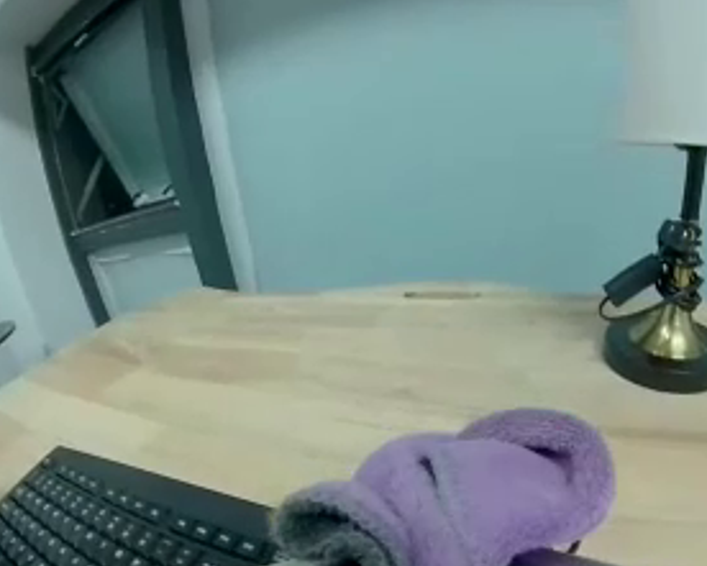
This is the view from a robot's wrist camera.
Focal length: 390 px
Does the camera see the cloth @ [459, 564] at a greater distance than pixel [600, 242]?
No
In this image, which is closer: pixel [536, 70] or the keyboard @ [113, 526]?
The keyboard @ [113, 526]
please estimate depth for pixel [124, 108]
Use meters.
Roughly 1.494 meters
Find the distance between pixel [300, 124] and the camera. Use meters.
Roughly 1.035 meters
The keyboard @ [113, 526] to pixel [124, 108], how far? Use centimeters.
Roughly 172.6 centimeters
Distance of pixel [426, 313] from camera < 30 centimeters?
No
